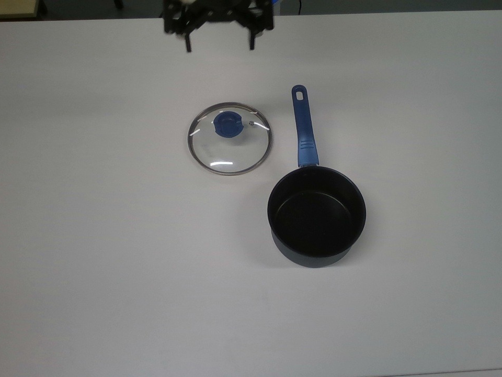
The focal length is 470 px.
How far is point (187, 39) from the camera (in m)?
0.660
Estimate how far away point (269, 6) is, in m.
0.621
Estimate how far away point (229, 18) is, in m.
0.622
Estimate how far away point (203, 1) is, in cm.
57.1
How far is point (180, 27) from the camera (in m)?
0.642
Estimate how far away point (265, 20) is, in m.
0.645
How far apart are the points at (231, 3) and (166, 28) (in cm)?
11.0
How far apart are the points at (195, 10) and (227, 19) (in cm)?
4.6
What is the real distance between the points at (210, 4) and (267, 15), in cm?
9.3
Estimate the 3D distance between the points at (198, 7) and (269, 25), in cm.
10.3
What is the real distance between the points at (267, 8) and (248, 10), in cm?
3.9
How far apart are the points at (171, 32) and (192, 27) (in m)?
0.031
